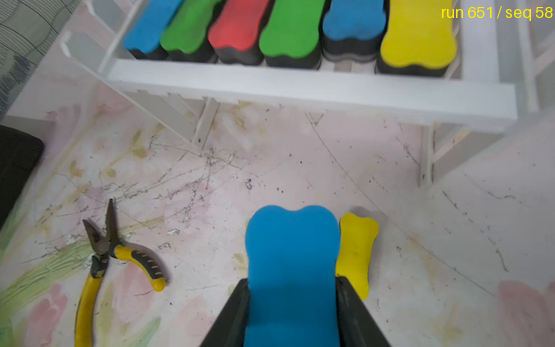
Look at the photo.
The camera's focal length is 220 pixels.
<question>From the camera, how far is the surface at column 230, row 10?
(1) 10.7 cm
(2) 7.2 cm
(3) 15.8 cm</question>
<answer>(3) 15.8 cm</answer>
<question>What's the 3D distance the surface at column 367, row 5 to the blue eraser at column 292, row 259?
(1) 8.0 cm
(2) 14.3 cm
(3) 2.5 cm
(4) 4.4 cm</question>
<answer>(2) 14.3 cm</answer>
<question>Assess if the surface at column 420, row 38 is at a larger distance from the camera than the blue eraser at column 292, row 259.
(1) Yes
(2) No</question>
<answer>(1) Yes</answer>
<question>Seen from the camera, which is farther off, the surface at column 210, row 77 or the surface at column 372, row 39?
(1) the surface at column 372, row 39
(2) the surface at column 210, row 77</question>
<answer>(2) the surface at column 210, row 77</answer>
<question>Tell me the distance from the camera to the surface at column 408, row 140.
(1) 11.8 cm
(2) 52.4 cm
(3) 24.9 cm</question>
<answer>(3) 24.9 cm</answer>
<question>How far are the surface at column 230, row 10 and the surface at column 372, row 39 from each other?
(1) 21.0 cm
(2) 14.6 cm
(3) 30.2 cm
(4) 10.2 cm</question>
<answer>(4) 10.2 cm</answer>
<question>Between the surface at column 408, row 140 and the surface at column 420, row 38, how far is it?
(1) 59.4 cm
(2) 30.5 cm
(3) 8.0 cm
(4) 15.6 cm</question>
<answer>(4) 15.6 cm</answer>
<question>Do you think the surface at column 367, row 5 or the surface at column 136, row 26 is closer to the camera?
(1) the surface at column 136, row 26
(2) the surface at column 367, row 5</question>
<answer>(2) the surface at column 367, row 5</answer>
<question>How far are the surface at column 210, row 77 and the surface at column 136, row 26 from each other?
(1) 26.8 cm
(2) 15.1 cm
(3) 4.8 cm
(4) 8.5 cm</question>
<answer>(4) 8.5 cm</answer>
